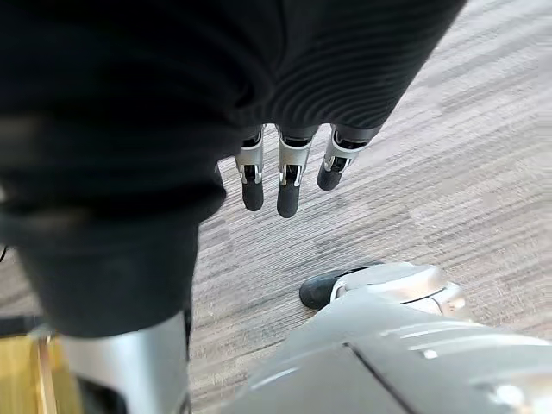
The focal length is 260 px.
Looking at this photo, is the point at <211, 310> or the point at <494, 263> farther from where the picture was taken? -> the point at <211, 310>
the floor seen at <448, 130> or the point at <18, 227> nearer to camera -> the point at <18, 227>
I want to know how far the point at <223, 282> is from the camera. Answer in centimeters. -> 57 centimetres
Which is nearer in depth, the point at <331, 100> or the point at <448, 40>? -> the point at <331, 100>
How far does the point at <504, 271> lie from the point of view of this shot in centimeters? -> 45 centimetres
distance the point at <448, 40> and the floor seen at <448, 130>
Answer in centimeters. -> 21 centimetres
